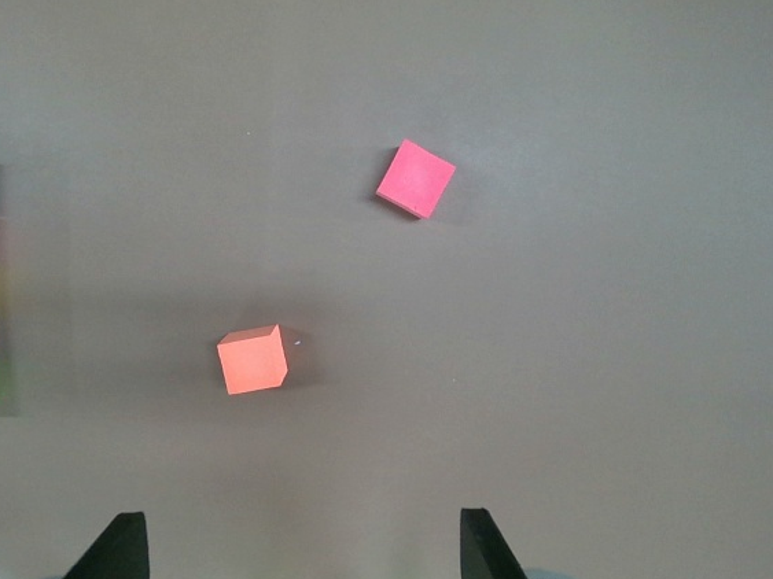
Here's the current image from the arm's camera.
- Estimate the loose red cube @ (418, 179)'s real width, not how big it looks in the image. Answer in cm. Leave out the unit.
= 6.4
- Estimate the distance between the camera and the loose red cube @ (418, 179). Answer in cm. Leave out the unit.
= 54.9
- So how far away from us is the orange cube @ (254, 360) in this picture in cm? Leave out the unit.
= 59.0
